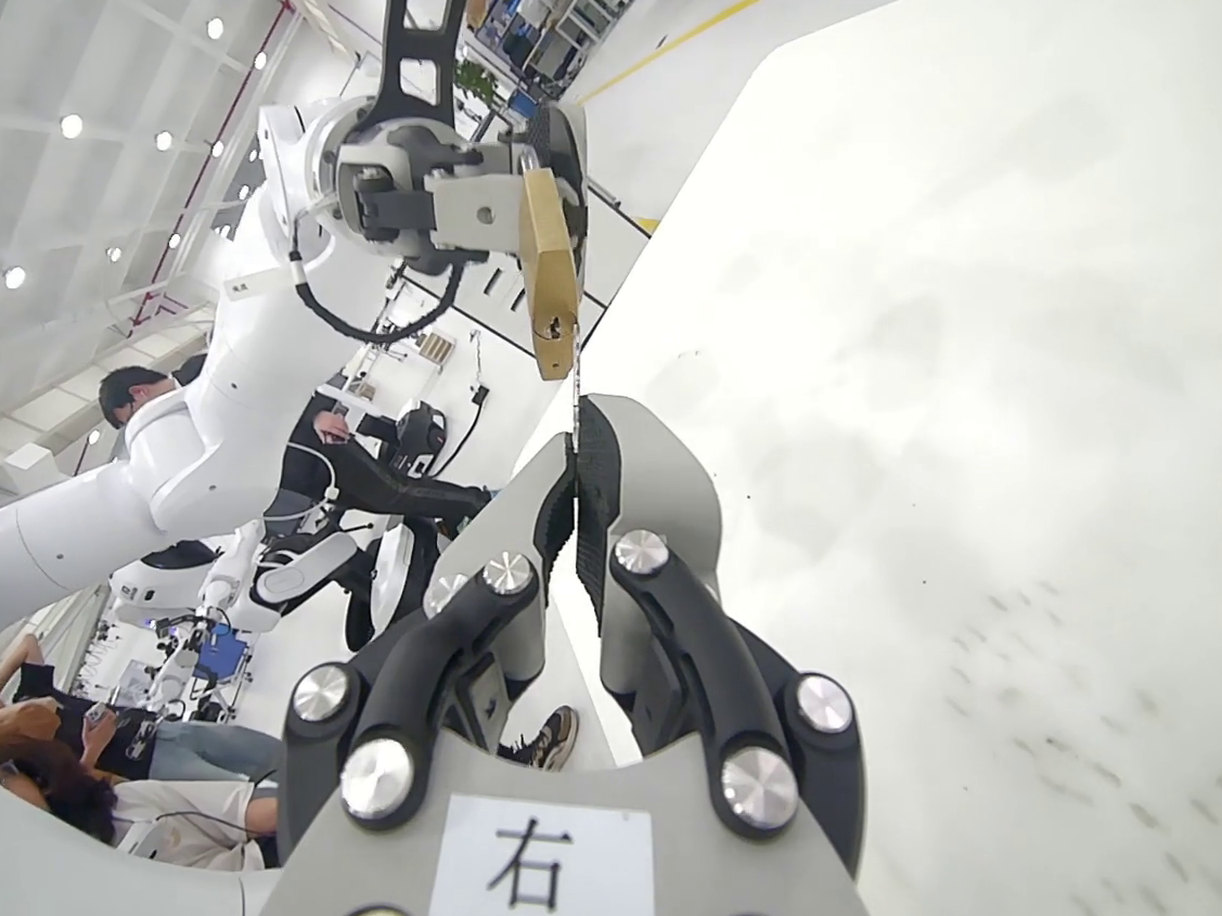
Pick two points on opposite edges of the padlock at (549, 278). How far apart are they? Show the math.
Actual size ≈ 5.7 cm
Edge pixels: (531, 170), (566, 376)
Apparent size = √((566 - 531)² + (376 - 170)²) = 209 px
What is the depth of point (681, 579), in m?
0.081
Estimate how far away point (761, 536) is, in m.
0.310
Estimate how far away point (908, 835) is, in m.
0.187
